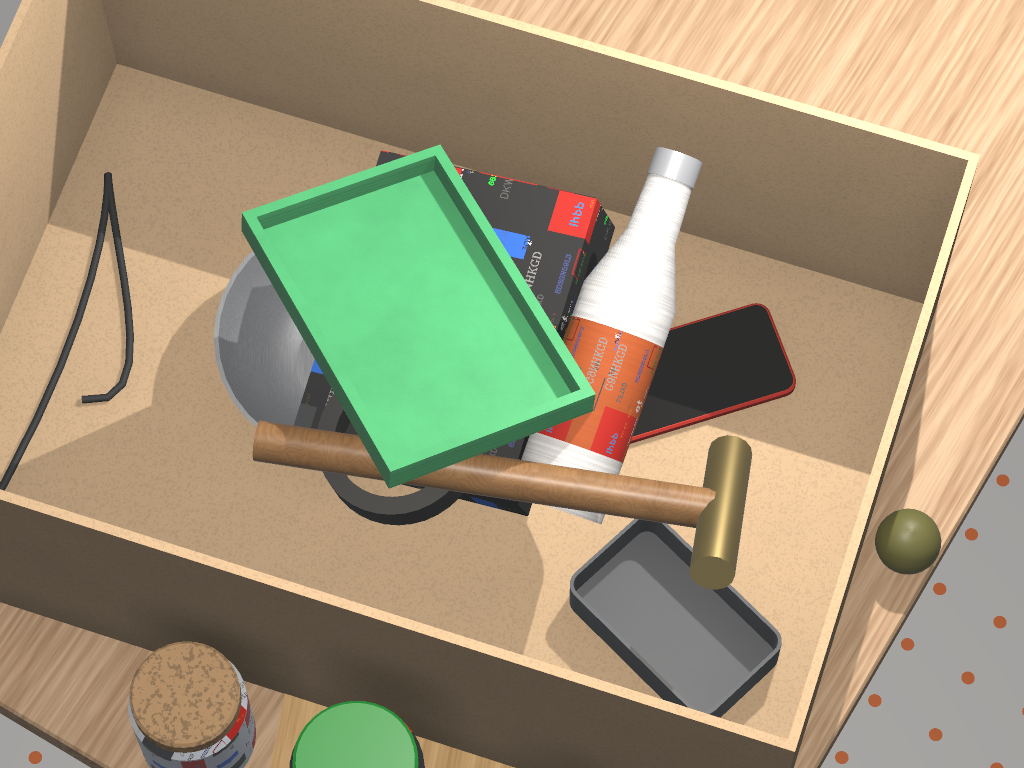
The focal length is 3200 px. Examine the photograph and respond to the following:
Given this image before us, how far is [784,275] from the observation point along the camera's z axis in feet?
7.13

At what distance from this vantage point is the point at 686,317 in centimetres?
216.1

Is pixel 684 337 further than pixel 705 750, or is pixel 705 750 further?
pixel 684 337

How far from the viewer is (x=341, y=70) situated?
213.3 cm

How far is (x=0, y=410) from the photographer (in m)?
2.14

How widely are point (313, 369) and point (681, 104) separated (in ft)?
0.94

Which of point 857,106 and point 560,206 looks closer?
point 560,206

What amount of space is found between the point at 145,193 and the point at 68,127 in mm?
71

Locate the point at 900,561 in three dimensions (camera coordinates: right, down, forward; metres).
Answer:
(0.251, 0.114, 2.062)

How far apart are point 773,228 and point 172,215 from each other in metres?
0.41

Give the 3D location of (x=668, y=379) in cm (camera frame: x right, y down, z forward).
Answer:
(10.4, -0.3, 213.5)

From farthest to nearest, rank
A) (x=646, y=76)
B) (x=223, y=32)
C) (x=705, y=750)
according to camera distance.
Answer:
(x=223, y=32), (x=646, y=76), (x=705, y=750)

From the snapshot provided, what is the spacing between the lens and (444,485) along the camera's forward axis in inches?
76.05

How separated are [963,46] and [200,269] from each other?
21.90 inches

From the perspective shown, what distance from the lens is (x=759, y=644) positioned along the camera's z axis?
206.8cm

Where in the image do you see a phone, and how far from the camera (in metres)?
[716,371], 2.137 metres

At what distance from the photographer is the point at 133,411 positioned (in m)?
2.14

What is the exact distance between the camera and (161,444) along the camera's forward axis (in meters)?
2.13
